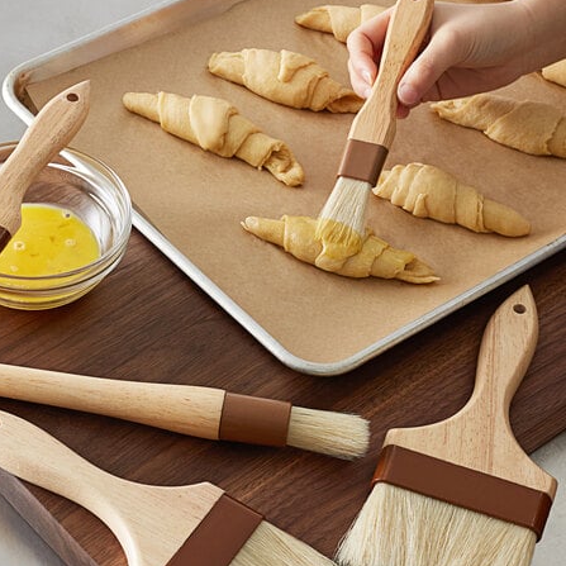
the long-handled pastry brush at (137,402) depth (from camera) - 34.0 inches.
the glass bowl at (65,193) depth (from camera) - 38.5 inches.
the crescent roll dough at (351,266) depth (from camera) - 37.0 inches.
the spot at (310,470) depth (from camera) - 33.8 inches.
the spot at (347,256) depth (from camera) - 36.8 inches.
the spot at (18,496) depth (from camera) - 33.8 inches.
